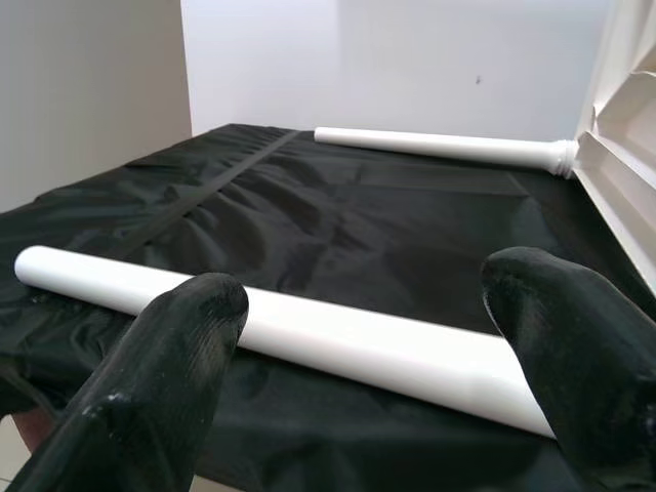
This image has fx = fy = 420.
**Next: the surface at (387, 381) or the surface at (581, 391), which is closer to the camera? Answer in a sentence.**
The surface at (581, 391) is the nearer one.

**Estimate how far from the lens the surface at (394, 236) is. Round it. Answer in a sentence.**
It's roughly 0.32 m from the lens.

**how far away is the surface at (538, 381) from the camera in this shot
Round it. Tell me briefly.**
Maybe 0.08 m.

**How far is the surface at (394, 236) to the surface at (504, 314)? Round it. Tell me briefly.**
About 0.22 m apart.

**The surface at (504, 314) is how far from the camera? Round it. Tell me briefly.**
Somewhere near 0.09 m.

